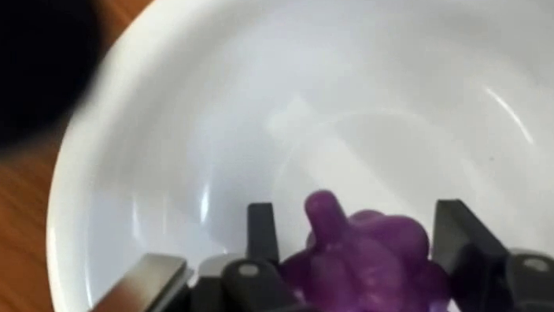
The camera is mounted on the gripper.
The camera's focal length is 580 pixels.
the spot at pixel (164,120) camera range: 19.2 centimeters
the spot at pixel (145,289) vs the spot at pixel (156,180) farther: The spot at pixel (156,180)
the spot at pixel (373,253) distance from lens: 14.0 centimeters
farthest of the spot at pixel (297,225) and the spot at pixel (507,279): The spot at pixel (297,225)
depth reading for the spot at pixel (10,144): 23.5 centimeters
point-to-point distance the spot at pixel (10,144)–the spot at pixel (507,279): 19.7 centimeters
